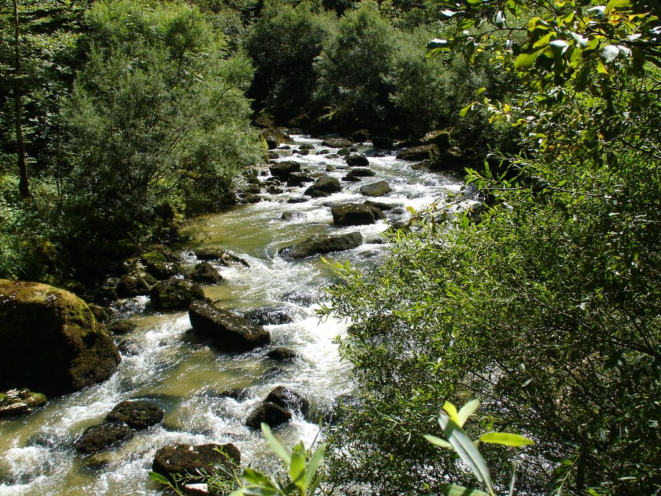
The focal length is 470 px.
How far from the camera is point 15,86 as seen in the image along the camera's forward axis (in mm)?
11734

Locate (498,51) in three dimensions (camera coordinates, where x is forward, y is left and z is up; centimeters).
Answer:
(309, -111, 130)

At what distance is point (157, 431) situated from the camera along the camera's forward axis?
7070 millimetres

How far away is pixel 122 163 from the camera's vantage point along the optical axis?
12.6 meters

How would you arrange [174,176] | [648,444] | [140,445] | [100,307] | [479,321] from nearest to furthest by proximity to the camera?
[648,444]
[479,321]
[140,445]
[100,307]
[174,176]

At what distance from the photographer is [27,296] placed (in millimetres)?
8305

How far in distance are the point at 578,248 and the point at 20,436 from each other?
7882 millimetres

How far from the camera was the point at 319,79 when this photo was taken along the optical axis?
35.2 metres

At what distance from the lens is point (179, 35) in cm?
1802

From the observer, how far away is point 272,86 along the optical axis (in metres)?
40.0

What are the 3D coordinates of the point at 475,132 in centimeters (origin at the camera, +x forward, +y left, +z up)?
(2339, -723, 575)

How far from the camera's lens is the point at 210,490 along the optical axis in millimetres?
3197

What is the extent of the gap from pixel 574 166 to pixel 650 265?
1.06 meters

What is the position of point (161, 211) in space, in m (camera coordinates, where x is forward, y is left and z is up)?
(15.97, 5.75, 1.24)

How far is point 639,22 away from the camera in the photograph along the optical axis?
2197 millimetres

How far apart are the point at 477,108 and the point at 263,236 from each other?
1283cm

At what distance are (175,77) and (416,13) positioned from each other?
3474 cm

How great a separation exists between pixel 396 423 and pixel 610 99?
2047 mm

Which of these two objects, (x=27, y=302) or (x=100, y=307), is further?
(x=100, y=307)

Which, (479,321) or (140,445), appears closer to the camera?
(479,321)

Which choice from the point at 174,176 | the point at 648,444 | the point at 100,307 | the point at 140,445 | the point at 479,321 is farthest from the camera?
the point at 174,176

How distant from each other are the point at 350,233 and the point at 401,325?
11154 millimetres

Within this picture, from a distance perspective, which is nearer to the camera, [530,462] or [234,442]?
[530,462]
